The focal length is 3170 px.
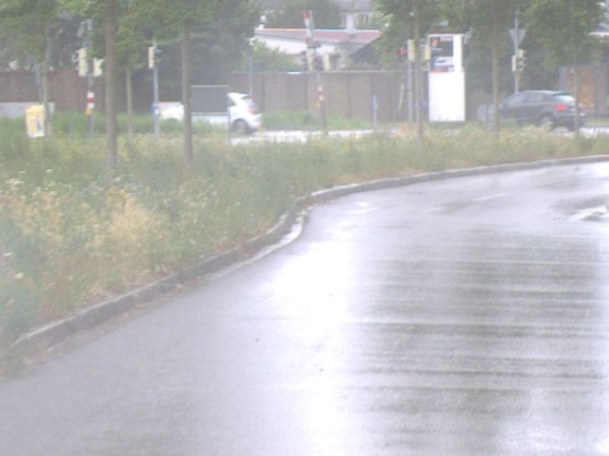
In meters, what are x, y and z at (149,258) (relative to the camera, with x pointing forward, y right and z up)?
(22.95, -1.12, -0.22)

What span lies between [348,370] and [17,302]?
6.18 feet

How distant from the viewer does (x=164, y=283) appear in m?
23.0

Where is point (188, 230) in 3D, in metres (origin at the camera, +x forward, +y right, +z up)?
(24.44, -0.89, -0.02)

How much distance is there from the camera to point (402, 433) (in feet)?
47.5

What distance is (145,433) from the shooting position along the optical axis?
1456cm

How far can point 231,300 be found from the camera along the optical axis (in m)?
22.9

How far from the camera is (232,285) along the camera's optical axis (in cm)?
2483

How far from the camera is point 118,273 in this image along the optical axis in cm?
2207

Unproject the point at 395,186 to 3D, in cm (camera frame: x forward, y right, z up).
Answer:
(4870, 140, 64)

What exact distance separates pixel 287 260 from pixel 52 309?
10348mm

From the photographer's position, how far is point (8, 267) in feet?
63.1

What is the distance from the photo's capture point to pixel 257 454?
1348cm

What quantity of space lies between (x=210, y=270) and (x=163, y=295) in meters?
2.70

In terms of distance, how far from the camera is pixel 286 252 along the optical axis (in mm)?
29837
